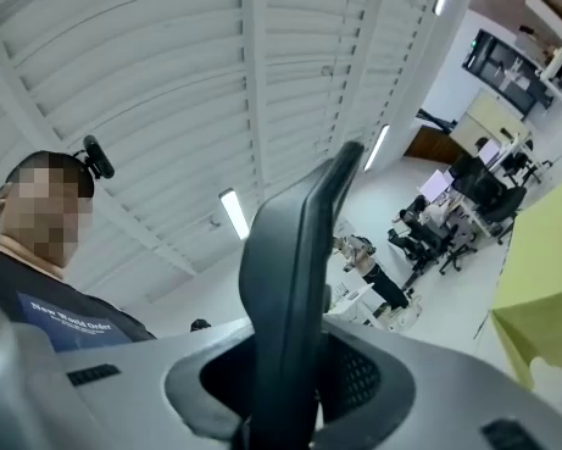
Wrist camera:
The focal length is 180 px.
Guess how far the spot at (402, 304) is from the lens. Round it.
About 262 centimetres.
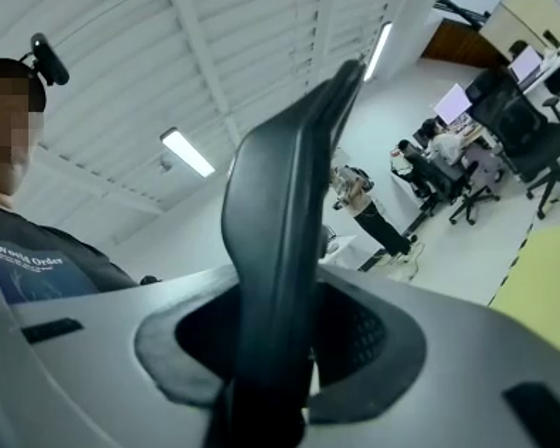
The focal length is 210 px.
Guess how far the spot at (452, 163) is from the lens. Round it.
About 191 centimetres.
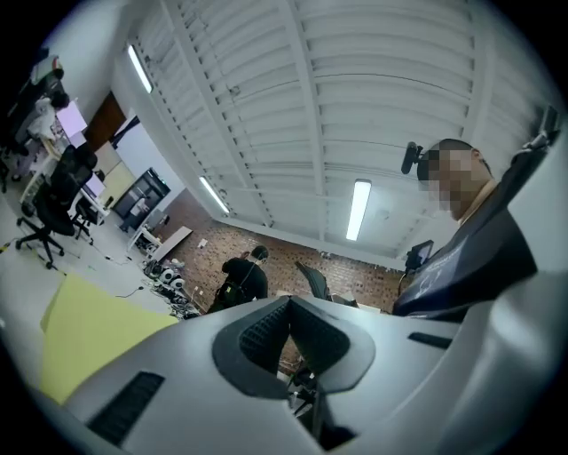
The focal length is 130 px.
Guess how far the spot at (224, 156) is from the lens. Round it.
About 240 centimetres.
